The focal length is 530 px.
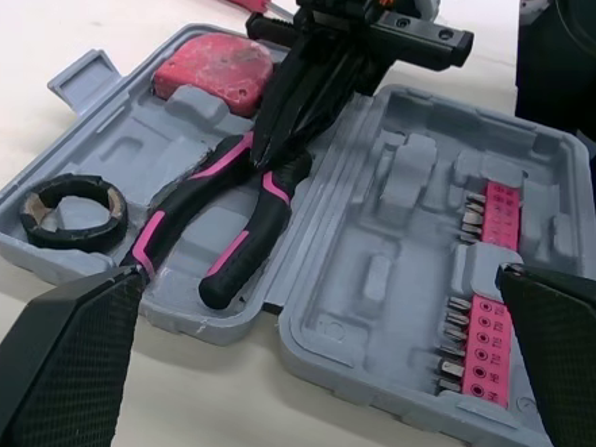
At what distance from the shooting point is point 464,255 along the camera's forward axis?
0.238 meters

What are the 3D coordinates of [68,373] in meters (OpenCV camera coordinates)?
(-0.030, 0.019, 0.067)

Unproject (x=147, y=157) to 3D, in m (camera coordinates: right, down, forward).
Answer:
(-0.072, -0.031, 0.252)

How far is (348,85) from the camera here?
251 mm

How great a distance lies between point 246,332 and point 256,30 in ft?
0.580

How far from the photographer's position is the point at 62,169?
237 mm

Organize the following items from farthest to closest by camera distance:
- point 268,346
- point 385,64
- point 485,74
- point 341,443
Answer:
point 485,74 → point 385,64 → point 268,346 → point 341,443

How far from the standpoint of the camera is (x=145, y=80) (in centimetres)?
28.8

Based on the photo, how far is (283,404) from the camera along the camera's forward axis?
191 mm

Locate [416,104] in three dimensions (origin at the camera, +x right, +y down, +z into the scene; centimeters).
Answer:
(6.8, -6.9, 31.2)

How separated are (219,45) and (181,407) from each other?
21.0 centimetres

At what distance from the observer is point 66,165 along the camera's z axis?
0.784ft

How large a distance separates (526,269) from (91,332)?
7.5 centimetres

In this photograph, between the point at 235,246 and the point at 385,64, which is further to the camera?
the point at 385,64

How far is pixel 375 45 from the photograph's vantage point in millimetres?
242

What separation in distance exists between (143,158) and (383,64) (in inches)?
4.93

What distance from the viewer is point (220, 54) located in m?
0.304

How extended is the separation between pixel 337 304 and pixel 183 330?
61mm

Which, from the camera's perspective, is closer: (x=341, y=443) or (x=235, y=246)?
(x=341, y=443)

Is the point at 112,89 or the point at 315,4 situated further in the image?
the point at 112,89

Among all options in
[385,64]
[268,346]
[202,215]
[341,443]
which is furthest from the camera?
[385,64]

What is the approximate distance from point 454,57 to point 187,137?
5.14 inches

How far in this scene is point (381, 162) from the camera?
0.911 feet
